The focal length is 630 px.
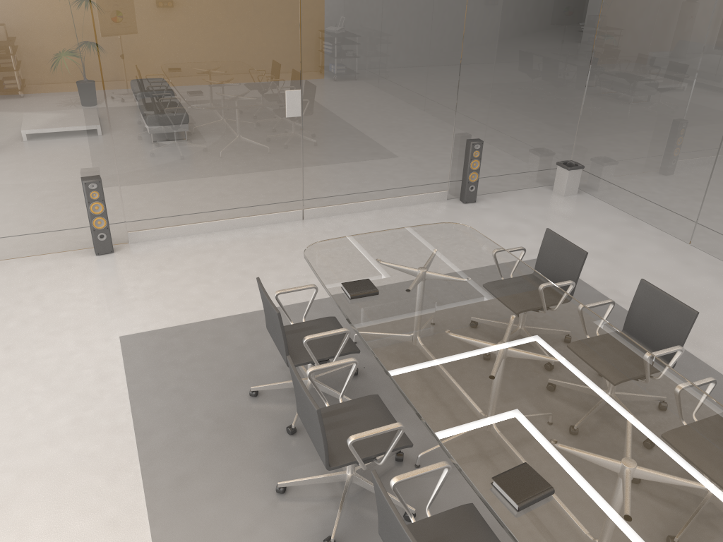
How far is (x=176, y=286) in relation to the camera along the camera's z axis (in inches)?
204

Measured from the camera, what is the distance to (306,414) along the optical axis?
2.96 meters

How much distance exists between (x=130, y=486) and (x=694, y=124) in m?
5.74

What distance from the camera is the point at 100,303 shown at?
4901 mm

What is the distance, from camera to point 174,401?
3905 millimetres

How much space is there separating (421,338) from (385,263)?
870 mm

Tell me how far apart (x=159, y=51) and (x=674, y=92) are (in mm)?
4830

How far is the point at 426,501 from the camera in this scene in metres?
3.28

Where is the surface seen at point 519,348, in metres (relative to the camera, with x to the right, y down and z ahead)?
(0.83, 0.41, 3.28)

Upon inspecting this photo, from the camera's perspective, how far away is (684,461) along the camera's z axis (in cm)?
260

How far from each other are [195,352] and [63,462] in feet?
3.79

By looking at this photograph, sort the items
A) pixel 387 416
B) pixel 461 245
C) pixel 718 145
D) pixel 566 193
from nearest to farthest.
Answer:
pixel 387 416, pixel 461 245, pixel 718 145, pixel 566 193

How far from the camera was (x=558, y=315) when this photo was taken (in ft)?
11.8

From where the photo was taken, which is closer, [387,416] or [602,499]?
[602,499]

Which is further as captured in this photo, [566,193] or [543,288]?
[566,193]

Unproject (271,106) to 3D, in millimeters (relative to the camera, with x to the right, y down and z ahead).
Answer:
(-835, -1523, 5808)

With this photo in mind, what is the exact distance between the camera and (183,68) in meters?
5.36

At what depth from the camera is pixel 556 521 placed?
90.8 inches

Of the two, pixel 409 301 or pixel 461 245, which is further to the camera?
pixel 461 245

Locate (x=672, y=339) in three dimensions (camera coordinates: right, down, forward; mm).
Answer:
(1816, 398, 3656)

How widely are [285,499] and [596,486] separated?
1580 mm

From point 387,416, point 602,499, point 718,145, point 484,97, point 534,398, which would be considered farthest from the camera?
point 484,97

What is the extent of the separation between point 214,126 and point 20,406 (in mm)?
2930
